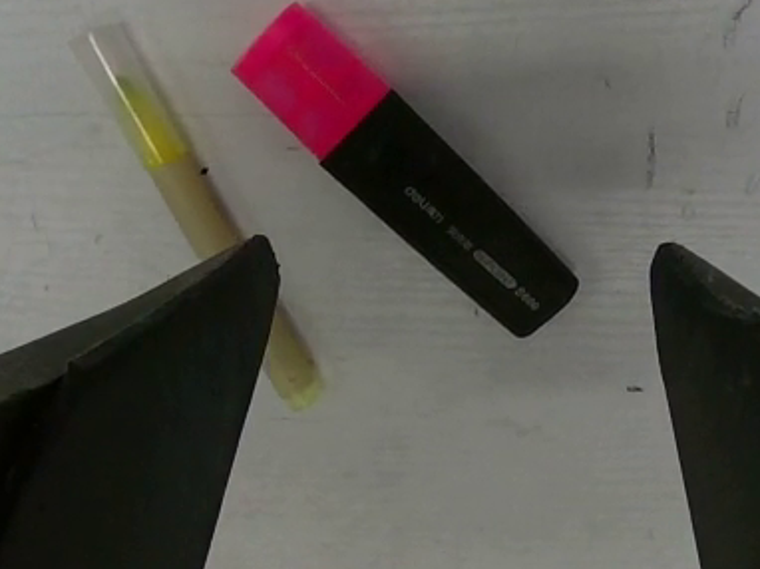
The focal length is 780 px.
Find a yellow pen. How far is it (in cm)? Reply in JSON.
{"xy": [195, 207], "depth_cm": 21.5}
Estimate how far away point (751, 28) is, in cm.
19.8
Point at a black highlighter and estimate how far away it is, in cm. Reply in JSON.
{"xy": [454, 227], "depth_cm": 20.3}
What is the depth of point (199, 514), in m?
0.115
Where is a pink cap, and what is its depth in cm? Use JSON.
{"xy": [311, 78], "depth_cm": 19.2}
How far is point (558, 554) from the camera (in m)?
0.245
